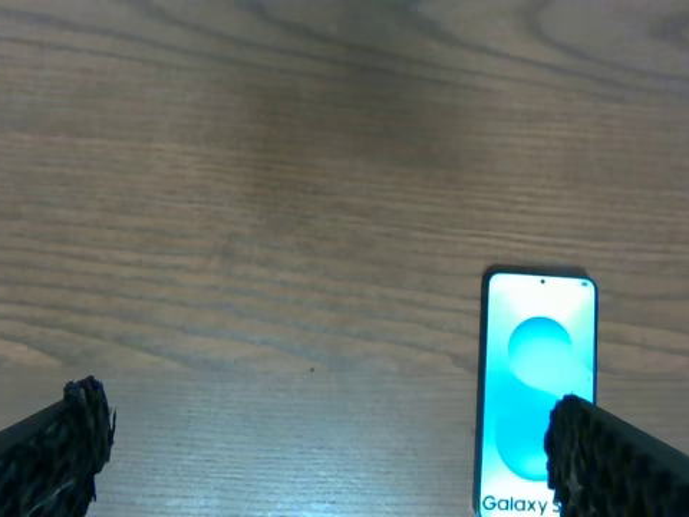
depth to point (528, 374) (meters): 0.298
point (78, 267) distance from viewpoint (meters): 0.280
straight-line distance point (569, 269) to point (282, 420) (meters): 0.213
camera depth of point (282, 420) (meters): 0.286
